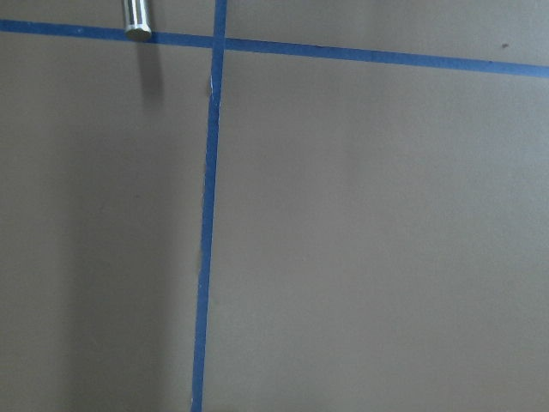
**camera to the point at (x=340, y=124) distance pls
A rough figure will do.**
36 cm

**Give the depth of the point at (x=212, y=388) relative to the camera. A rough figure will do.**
36 cm

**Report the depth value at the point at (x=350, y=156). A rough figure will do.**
36 cm

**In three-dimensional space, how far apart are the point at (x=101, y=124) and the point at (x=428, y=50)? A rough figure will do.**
30 cm

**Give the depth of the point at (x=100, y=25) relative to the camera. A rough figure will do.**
34 cm

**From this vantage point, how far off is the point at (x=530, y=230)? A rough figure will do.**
37 cm

